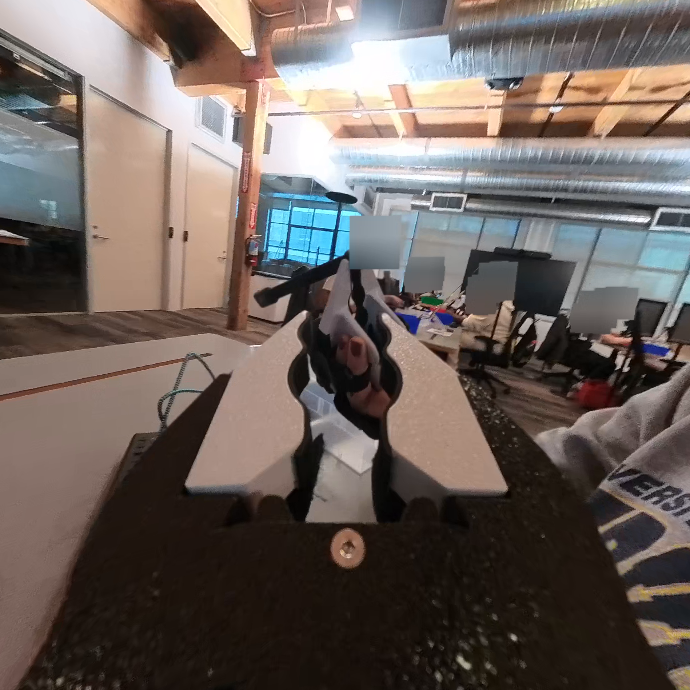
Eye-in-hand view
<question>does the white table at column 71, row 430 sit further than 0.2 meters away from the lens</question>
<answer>yes</answer>
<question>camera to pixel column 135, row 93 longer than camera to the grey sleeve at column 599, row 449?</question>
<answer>yes</answer>
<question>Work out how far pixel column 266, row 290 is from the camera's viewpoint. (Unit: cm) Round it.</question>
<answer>27 centimeters</answer>
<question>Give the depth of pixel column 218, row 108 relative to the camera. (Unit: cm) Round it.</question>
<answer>429 centimeters</answer>
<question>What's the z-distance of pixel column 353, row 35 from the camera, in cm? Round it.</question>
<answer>212 centimeters</answer>
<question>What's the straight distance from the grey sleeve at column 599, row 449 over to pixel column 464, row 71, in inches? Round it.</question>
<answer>116 inches</answer>
